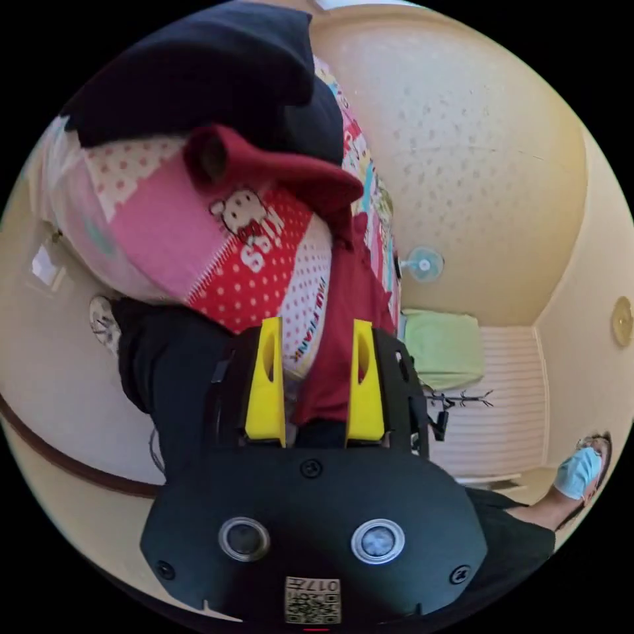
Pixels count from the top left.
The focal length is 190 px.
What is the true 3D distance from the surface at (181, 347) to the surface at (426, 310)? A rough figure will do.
Around 2983 mm
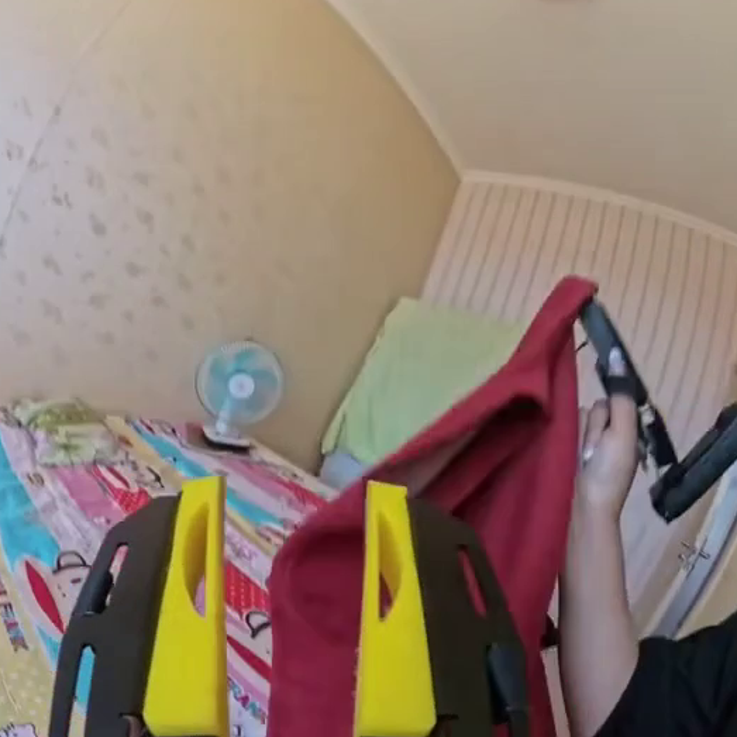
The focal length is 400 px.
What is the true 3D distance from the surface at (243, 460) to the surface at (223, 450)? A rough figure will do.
Around 117 mm
